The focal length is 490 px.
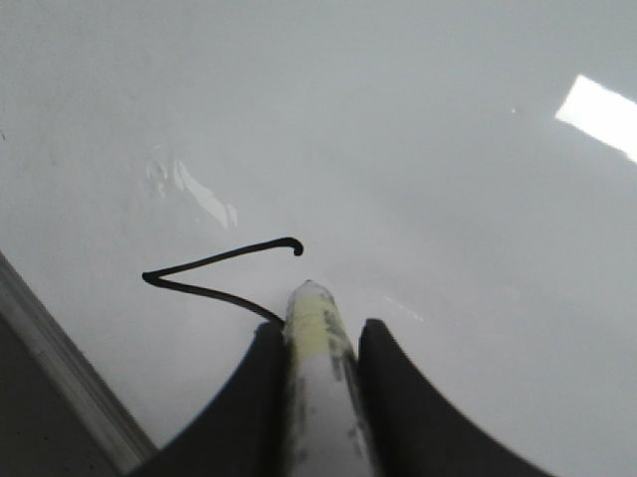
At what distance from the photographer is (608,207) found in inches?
6.96

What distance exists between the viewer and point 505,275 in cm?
18.4

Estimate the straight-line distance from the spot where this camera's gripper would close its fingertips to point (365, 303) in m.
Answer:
0.082

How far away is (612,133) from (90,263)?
0.233m

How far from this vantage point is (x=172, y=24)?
24.6 centimetres

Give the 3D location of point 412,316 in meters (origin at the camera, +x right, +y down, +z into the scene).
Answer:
(0.035, 0.035, 0.191)

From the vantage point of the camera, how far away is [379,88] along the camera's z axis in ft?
0.685

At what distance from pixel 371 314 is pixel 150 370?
0.105 metres

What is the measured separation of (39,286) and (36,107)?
0.097 metres

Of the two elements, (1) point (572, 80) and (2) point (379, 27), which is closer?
(1) point (572, 80)

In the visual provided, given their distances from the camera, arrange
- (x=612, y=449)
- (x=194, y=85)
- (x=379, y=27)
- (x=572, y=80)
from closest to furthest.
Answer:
(x=612, y=449)
(x=572, y=80)
(x=379, y=27)
(x=194, y=85)

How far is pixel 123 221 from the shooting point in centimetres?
23.7

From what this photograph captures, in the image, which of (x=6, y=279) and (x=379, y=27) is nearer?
(x=379, y=27)

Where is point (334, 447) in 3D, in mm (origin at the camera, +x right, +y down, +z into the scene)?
(2, 30, 67)

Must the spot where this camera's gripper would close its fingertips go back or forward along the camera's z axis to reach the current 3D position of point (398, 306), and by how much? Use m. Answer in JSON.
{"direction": "forward", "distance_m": 0.076}

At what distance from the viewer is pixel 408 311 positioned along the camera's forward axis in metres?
0.192

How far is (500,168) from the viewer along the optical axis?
0.189 metres

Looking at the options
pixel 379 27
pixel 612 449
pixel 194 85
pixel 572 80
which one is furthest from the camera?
pixel 194 85

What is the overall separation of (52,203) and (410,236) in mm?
183

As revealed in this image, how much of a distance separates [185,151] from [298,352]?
0.530ft

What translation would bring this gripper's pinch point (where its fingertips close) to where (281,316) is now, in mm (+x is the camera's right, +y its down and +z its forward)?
(-18, 6, 90)

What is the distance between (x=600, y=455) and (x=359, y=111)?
0.156m

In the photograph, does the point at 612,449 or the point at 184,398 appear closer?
the point at 612,449

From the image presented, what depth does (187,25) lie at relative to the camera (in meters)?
0.243

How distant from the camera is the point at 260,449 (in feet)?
0.215

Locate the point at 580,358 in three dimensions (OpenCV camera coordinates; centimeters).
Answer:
(9.1, 4.6, 17.3)

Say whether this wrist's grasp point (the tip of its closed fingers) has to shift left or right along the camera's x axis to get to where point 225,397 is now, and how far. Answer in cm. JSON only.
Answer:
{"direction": "left", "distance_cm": 1.7}
